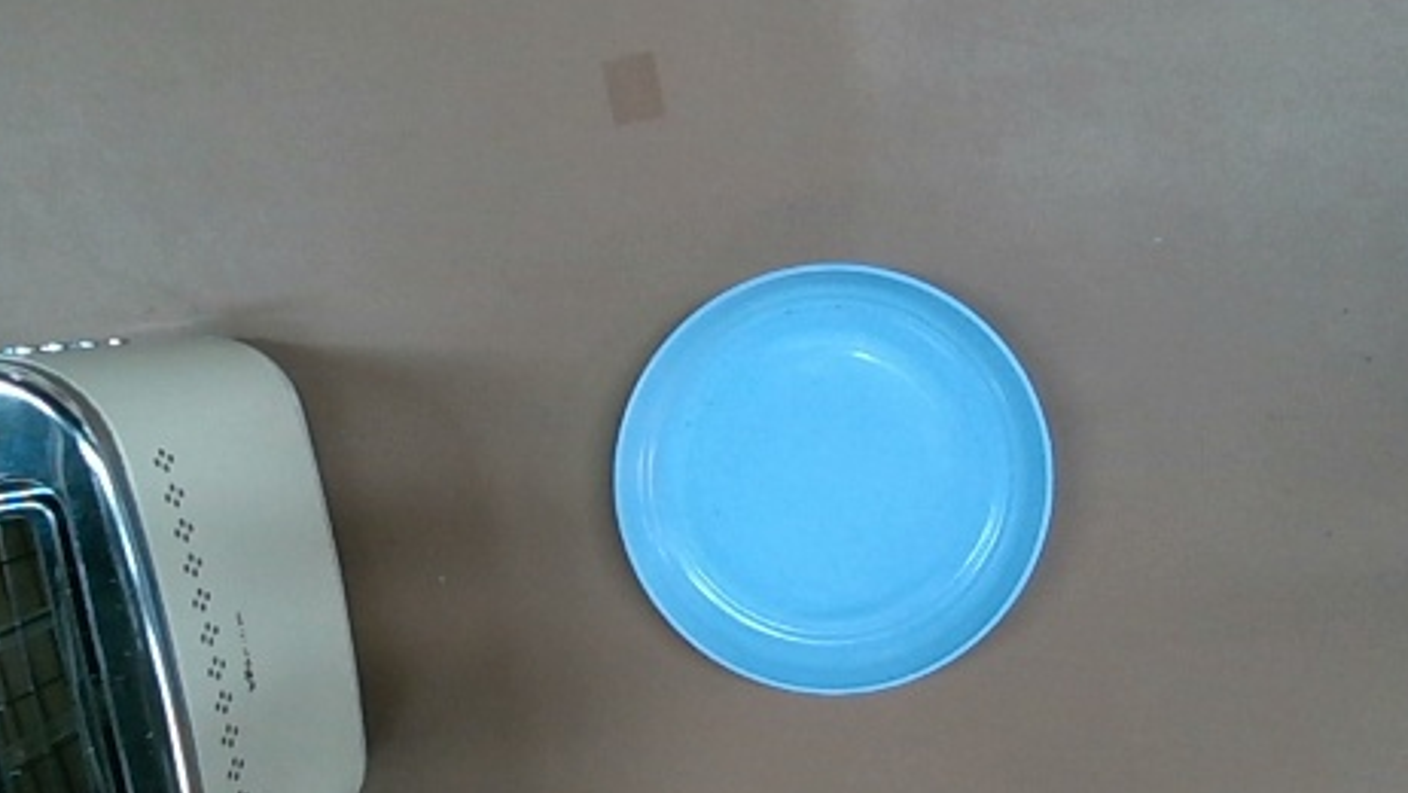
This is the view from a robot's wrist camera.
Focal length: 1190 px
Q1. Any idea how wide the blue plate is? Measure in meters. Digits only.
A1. 0.197

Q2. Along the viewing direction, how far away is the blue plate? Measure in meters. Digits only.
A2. 0.551

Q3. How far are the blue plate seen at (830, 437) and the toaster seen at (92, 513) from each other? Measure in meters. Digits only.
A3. 0.309

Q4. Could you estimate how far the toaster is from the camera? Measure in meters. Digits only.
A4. 0.396

